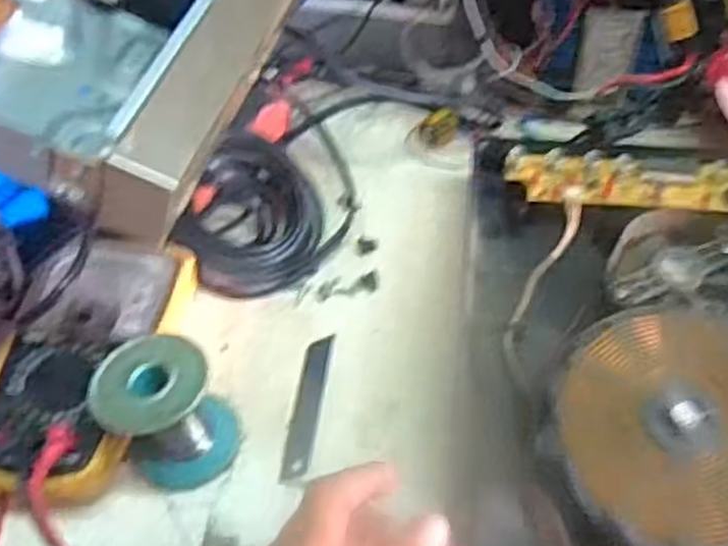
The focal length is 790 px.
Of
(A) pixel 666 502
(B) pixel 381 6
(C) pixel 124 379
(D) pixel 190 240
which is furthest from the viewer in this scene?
(B) pixel 381 6

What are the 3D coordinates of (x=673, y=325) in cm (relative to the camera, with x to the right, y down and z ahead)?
(17.6, 3.0, 43.1)

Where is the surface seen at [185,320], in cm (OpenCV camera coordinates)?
(-11.1, 3.1, 52.3)

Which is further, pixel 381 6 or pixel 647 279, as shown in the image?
pixel 381 6

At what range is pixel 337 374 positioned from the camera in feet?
1.64

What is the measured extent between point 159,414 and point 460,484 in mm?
167

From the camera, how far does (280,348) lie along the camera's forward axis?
1.674 ft

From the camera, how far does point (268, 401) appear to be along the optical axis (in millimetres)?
487

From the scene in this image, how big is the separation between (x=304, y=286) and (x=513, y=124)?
21.9cm

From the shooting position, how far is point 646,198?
513 mm

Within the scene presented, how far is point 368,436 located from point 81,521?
16.2 cm

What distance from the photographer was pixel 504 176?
1.781ft

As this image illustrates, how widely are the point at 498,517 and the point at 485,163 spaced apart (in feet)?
0.79

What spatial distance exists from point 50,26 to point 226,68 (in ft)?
0.36

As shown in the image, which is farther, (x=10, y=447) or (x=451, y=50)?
(x=451, y=50)

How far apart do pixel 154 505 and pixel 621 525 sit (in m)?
0.26

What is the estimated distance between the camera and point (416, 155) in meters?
0.61

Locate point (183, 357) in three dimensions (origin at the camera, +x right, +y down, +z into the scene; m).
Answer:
(-0.094, 0.046, 0.432)

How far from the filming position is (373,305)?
1.727 ft

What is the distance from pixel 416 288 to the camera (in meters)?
0.53

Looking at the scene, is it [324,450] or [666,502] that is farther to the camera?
[324,450]

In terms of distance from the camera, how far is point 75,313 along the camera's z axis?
19.21 inches

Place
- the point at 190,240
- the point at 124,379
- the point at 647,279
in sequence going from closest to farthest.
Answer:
the point at 124,379
the point at 647,279
the point at 190,240
